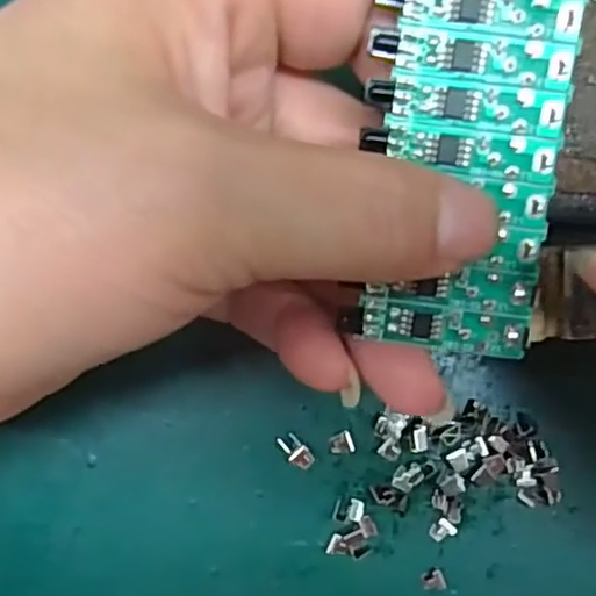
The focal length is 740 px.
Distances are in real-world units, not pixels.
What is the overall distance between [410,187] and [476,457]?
9.1 cm

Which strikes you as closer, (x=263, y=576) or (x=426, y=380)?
(x=426, y=380)

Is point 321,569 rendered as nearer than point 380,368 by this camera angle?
No

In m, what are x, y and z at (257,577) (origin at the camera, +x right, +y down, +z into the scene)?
(-0.010, 0.070, 0.180)

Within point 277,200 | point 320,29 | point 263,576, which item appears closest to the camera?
point 277,200

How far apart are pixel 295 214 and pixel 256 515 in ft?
0.335

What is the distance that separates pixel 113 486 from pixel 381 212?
4.27 inches

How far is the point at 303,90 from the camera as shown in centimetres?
14.4

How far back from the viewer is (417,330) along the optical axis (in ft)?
0.452

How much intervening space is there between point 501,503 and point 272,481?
0.059 metres

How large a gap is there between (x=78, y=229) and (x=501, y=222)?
0.077 meters

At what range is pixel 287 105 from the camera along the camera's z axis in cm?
14.3

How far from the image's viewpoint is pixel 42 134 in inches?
3.83

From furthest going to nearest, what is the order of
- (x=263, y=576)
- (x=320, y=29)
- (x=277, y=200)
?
1. (x=263, y=576)
2. (x=320, y=29)
3. (x=277, y=200)

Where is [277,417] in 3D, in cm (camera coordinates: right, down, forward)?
(-0.5, 3.0, 18.3)

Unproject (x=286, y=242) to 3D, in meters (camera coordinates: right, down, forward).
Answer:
(-0.002, -0.008, 0.105)

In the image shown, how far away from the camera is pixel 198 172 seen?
0.317 feet

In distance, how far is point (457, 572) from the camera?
7.19 inches

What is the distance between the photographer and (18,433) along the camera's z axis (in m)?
0.178

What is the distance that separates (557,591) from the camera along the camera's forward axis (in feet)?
0.606

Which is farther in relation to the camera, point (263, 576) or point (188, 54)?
point (263, 576)

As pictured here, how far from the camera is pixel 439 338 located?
0.454 feet
